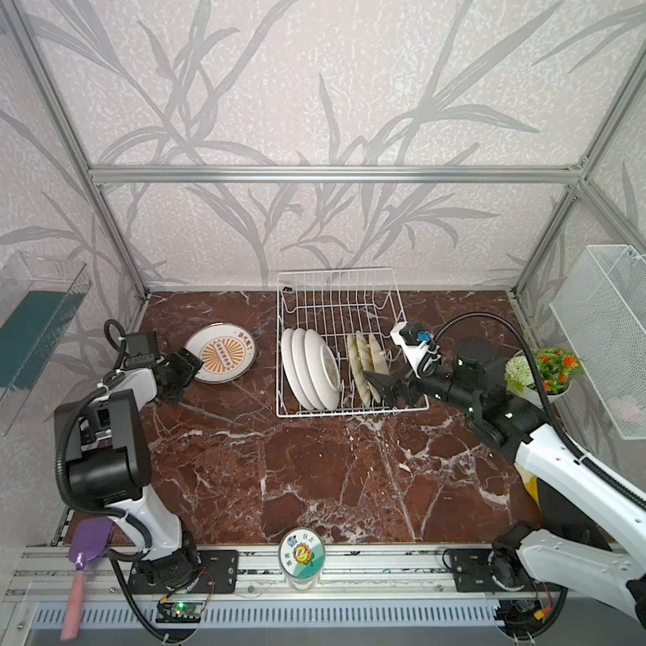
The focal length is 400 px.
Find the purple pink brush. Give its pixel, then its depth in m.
(93, 534), 0.799 m
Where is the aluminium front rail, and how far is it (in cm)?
(28, 568), 76.5 cm
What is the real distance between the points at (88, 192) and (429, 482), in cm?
105.7
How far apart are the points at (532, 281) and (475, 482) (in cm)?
67.3
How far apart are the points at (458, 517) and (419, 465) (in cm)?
12.4
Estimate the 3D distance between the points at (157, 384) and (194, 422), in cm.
27.8
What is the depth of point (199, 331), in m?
1.116
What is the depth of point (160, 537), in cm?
59.9
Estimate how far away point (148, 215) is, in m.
1.069
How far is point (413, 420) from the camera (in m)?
0.962
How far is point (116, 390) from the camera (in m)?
0.567
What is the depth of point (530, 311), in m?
1.235
